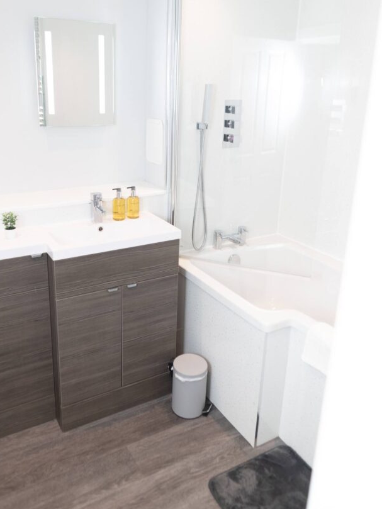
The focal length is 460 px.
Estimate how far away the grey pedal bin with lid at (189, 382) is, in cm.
235.5
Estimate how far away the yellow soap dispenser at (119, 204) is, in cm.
249.8
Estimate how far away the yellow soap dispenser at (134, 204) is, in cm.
251.0
